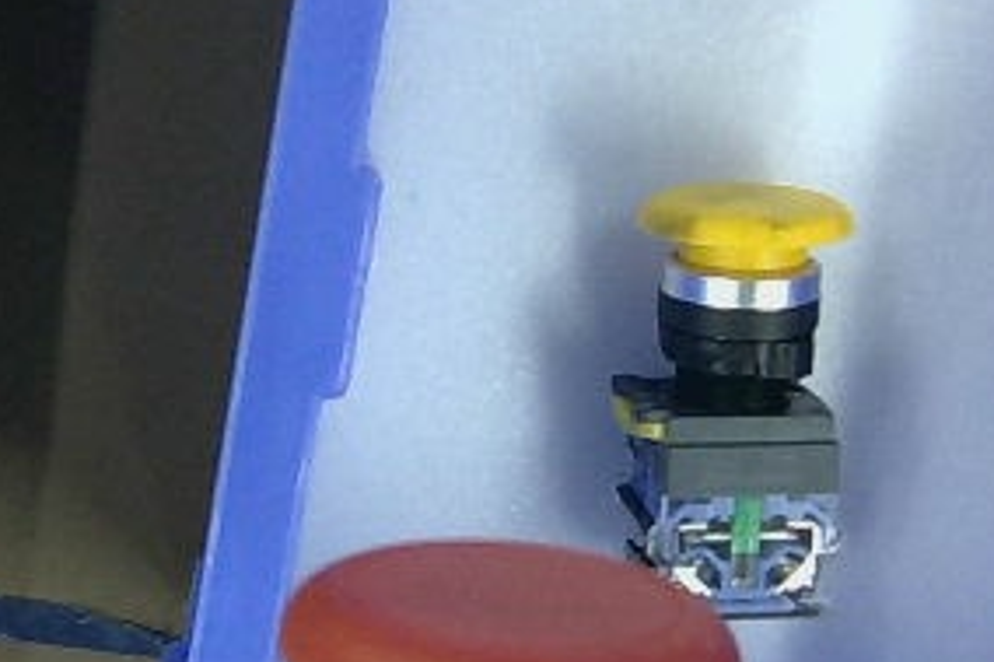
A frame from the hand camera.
**Reading the photo as a north-up map, which of the yellow-capped button @ column 740, row 229 or the red-capped button @ column 516, row 660 would you reach first when walking in from its northern edge? Answer in JSON.**
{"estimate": "the yellow-capped button"}

**After mirroring the image horizontally, which of the two has the smaller x coordinate, the yellow-capped button @ column 740, row 229 or the red-capped button @ column 516, row 660? Answer in JSON.**
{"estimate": "the yellow-capped button"}

**If I drag the red-capped button @ column 516, row 660 straight toward the yellow-capped button @ column 740, row 229, which way does it move in the image, left or right? Answer in JSON.**
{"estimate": "right"}

